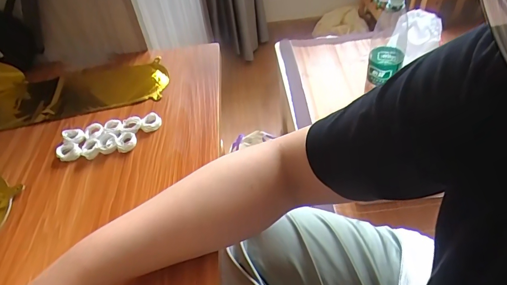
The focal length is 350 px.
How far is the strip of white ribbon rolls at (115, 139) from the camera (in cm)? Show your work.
Opposite edges: (56, 149), (159, 127)
Physical size ≈ 15.1 cm
Apparent size = sqrt((159 - 56)^2 + (149 - 127)^2) = 105 px
Depth = focal length * physical size / apparent size = 350 * 15.1 / 105 = 50.3 cm
